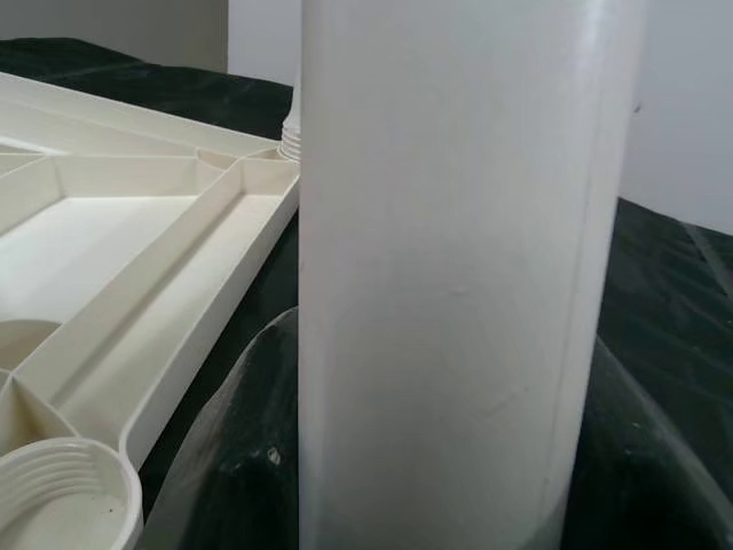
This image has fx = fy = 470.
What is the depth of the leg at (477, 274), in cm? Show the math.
Physical size ≈ 3.8 cm
Endpoints: (299, 273), (603, 276)
Apparent size = √((603 − 299)² + (276 − 273)²) = 304 px
Depth = focal length × physical size / apparent size = 470 × 3.8 / 304 = 5.9 cm
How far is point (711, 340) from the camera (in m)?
0.353
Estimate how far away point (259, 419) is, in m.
0.058
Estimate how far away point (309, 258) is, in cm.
5.9
